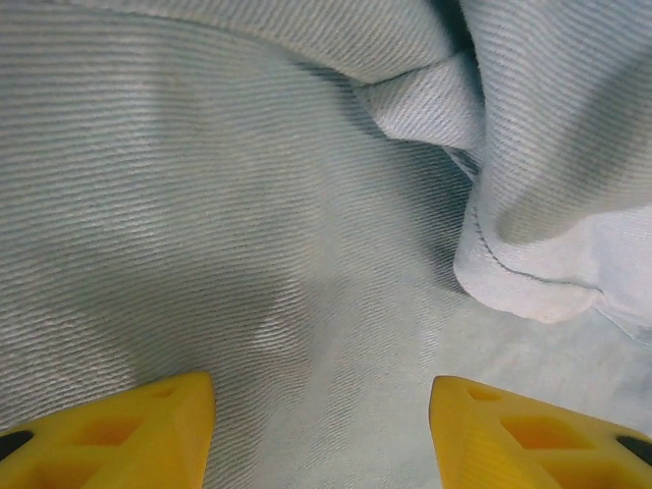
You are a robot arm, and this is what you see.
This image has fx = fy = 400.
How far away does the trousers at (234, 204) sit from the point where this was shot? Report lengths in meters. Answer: About 0.095 m
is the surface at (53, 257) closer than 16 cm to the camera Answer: Yes
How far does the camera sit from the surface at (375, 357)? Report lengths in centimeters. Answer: About 14.0 cm
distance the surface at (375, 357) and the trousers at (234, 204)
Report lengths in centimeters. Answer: About 7.7 cm
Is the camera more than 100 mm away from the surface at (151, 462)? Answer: No
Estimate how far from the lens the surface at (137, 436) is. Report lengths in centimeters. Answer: About 6.4 cm
